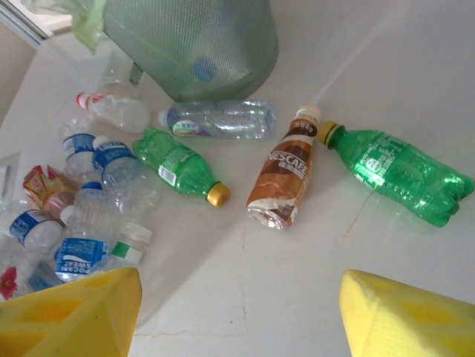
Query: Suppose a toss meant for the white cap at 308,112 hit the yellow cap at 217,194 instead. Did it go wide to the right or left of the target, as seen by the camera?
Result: Left
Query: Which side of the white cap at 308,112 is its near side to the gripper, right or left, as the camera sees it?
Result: Left
